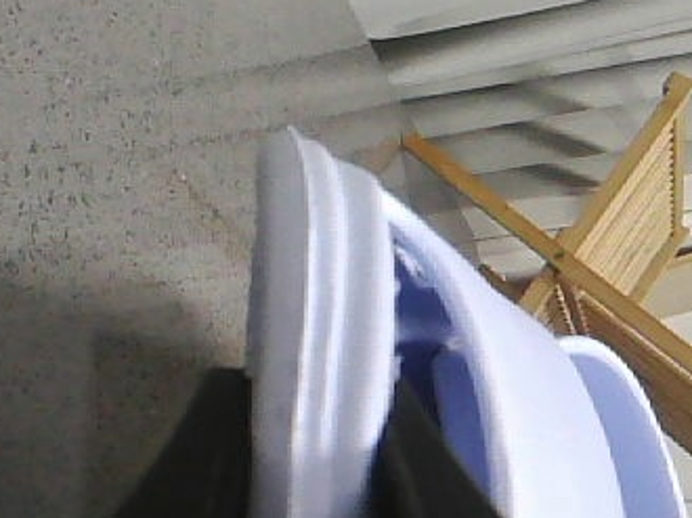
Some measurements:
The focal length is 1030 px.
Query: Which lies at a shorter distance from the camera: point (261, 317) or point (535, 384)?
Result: point (261, 317)
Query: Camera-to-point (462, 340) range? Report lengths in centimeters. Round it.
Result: 16 centimeters
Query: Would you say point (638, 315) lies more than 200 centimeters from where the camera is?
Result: no
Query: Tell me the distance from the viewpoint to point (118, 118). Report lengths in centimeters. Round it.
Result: 40 centimeters
